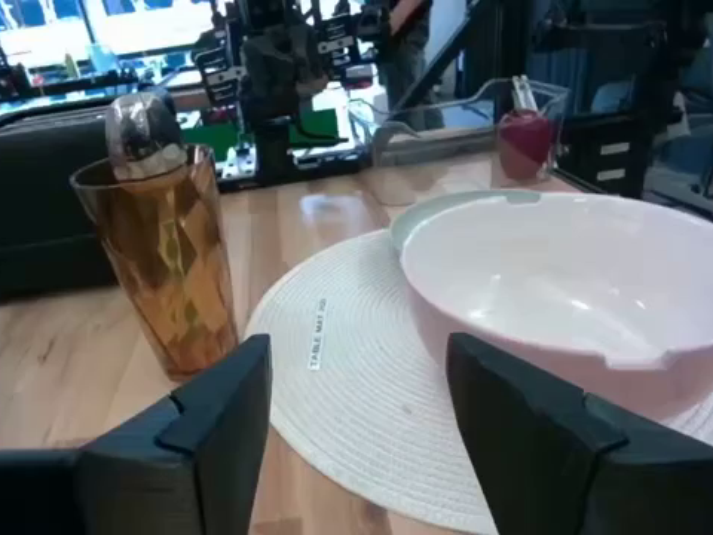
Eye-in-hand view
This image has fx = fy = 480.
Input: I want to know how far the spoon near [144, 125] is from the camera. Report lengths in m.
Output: About 0.267m.
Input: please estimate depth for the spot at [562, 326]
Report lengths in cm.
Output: Somewhere near 34.2cm.
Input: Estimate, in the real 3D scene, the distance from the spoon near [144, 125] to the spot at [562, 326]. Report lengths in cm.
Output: Approximately 29.9cm.
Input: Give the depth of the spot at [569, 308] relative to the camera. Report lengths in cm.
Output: Maybe 35.3cm.
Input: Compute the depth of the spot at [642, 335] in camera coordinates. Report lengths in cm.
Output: It's 32.6cm away.
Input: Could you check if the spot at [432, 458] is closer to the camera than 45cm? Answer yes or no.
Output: Yes
